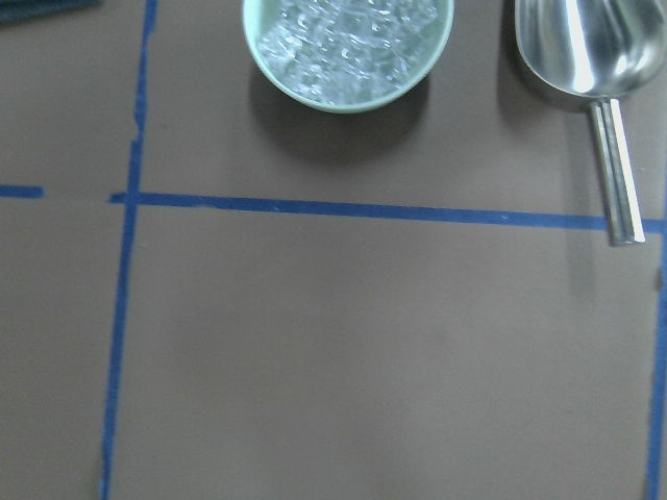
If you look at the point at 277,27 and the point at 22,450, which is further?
the point at 22,450

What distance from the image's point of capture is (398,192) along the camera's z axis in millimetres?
361

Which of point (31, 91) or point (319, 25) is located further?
point (31, 91)

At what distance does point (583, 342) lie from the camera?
35.0 cm

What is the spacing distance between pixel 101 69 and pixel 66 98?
0.120 ft

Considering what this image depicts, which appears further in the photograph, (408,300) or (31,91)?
(31,91)

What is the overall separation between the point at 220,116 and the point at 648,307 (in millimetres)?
348

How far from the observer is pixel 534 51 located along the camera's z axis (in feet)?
1.097

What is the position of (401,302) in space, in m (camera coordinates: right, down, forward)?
(0.050, 0.040, 0.358)

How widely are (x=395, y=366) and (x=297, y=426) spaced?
8.6 centimetres

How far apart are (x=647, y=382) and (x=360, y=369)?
20.7 centimetres

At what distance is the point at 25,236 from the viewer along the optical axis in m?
0.378

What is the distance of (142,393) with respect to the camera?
368 mm

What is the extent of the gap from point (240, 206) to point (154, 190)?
2.70 inches

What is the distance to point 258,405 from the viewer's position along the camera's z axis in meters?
0.362

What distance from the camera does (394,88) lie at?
33.8 centimetres

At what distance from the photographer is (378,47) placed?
0.334 meters

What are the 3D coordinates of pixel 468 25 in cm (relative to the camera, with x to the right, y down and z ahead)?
(10.1, -16.8, 36.3)

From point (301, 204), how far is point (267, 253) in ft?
0.149

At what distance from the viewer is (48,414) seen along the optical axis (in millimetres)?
372

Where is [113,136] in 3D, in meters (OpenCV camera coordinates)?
(-0.173, -0.087, 0.377)
